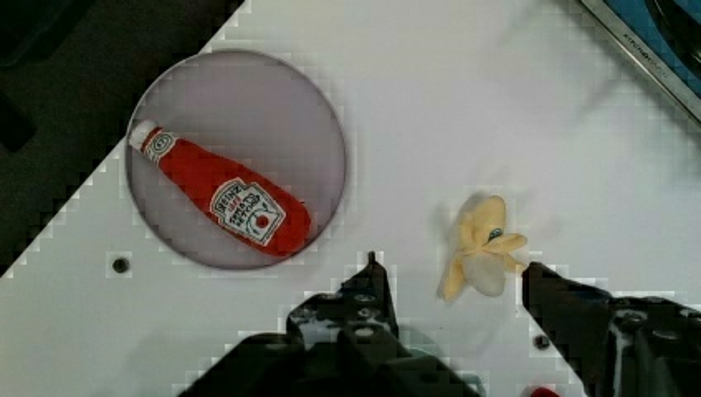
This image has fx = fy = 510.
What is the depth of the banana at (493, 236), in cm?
58.3
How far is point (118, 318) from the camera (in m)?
0.58
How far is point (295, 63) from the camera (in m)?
0.58
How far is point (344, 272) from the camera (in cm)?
58.5
